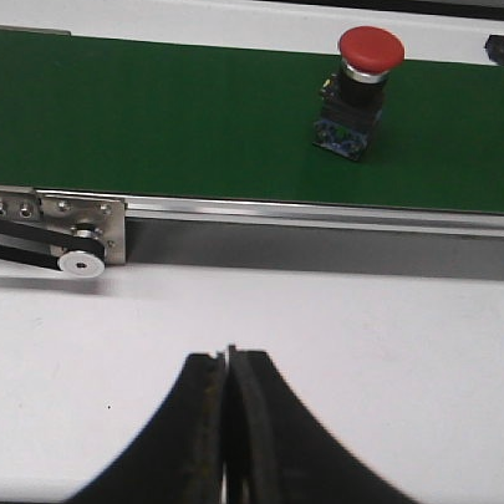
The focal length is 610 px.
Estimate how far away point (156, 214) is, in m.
0.377
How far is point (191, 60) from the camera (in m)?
0.443
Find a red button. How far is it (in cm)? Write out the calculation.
Position in the image: (373, 50)
Edges: (339, 49), (403, 49)
Size in the image = 403 - 339 = 64 px
Actual size ≈ 3.7 cm
Depth = focal length * actual size / size in the image = 610 * 3.7 / 64 = 35.3 cm
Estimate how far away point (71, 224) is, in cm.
37.8
